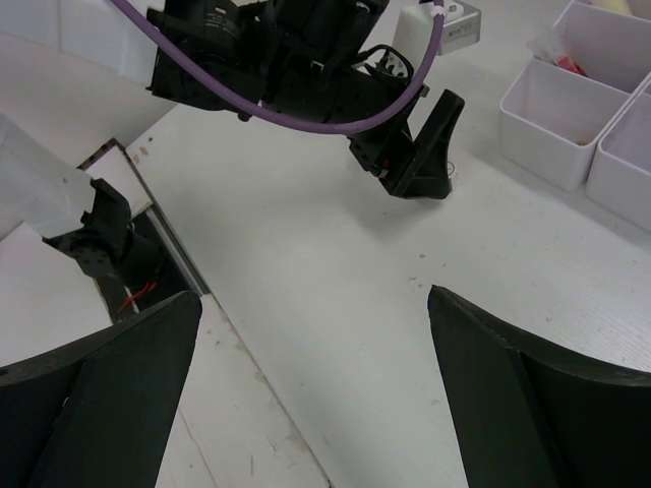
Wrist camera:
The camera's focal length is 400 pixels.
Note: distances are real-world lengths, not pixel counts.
Determine the distance from pixel (633,74) to pixel (574,196).
116 mm
Find the difference in distance from the camera, pixel (64,288) versus pixel (633,74).
236 mm
What depth does the camera see pixel (391,129) at?
341 mm
Along the viewing direction, how far away is pixel (159,353)?
113 mm
Say the depth of pixel (574,196).
391 mm
Say the depth of pixel (227,158).
598 mm
what is distance of pixel (90,432) to the camera
81 mm
From pixel (227,158), how far is pixel (391,129)?
330 mm
